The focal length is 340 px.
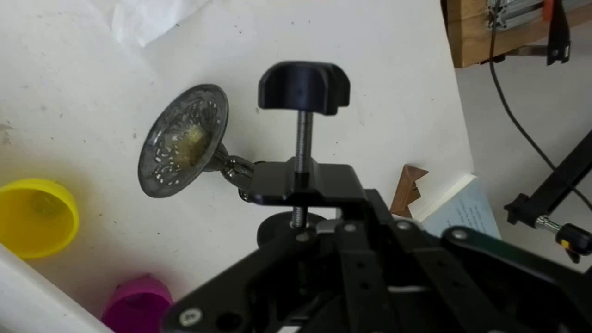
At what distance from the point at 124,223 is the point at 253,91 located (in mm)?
164

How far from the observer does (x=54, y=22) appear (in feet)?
0.773

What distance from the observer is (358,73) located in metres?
0.335

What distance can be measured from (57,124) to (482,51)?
1.986ft

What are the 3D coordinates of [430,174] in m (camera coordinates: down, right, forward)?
(0.006, 0.163, 0.419)

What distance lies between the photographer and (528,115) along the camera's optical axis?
115.1cm

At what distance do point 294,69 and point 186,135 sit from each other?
0.157 m

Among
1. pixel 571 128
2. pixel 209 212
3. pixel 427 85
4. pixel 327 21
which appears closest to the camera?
pixel 327 21

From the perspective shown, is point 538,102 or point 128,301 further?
point 538,102

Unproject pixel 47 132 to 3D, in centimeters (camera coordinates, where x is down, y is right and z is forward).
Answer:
(-2.8, -19.0, 25.7)

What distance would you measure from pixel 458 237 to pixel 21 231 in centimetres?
29.5

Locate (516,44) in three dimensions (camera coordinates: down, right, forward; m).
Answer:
(-0.216, 0.378, 0.589)

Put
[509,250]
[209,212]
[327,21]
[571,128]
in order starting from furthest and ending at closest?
1. [571,128]
2. [209,212]
3. [327,21]
4. [509,250]

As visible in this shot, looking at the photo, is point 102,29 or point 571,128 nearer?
point 102,29

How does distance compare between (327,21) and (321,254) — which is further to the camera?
(327,21)

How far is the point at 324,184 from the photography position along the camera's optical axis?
15.3cm

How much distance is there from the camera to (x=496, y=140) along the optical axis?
1.156m

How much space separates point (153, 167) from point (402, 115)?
25.9 cm

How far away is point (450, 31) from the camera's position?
0.548 metres

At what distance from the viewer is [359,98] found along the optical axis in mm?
346

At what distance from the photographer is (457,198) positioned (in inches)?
17.17

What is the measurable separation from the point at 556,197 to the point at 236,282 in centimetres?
48.4

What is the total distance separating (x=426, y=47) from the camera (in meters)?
0.353
